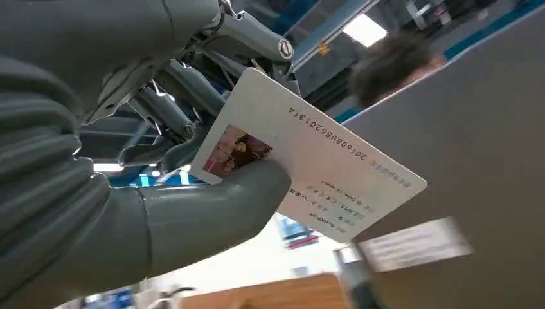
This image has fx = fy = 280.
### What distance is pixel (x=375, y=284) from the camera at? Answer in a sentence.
Looking through the camera, pixel (x=375, y=284) is about 226mm away.

